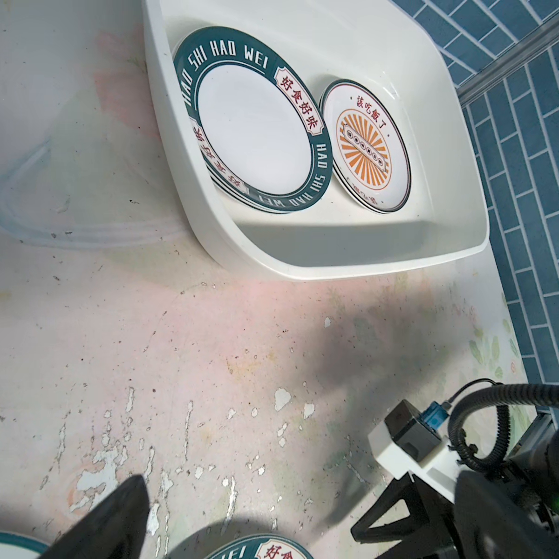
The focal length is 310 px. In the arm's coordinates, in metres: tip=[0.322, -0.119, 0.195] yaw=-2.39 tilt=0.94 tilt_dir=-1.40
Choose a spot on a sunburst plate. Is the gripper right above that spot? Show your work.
Sunburst plate: pixel (365, 148)
Spot straight below the gripper: (156, 428)
Offset right in the picture: about 0.226 m
Offset up in the picture: about 0.331 m
Picture right, in the arm's axes = (cos(yaw), sin(yaw)) = (cos(-2.39), sin(-2.39)) = (-0.731, -0.683)
Picture up, in the arm's axes = (-sin(yaw), cos(yaw)) = (0.683, -0.731)
Move = offset right * picture right + offset up * picture up = 0.226 * (-0.731, -0.683) + 0.331 * (0.683, -0.731) = (0.061, -0.396) m
Target = tip + move = (0.322, -0.119) + (0.061, -0.396) = (0.383, -0.515) m
Distance to move = sqrt(0.061^2 + (-0.396)^2) = 0.401 m
Lined up (within 0.02 m)? 0.401 >= 0.02, so no
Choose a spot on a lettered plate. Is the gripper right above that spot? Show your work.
Lettered plate: pixel (252, 126)
Spot straight below the gripper: (156, 428)
Offset right in the picture: about 0.052 m
Offset up in the picture: about 0.268 m
Picture right, in the arm's axes = (cos(yaw), sin(yaw)) = (cos(-2.39), sin(-2.39)) = (-0.731, -0.683)
Picture up, in the arm's axes = (-sin(yaw), cos(yaw)) = (0.683, -0.731)
Move = offset right * picture right + offset up * picture up = 0.052 * (-0.731, -0.683) + 0.268 * (0.683, -0.731) = (0.145, -0.231) m
Target = tip + move = (0.322, -0.119) + (0.145, -0.231) = (0.467, -0.350) m
Distance to move = sqrt(0.145^2 + (-0.231)^2) = 0.273 m
Lined up (within 0.02 m)? 0.273 >= 0.02, so no
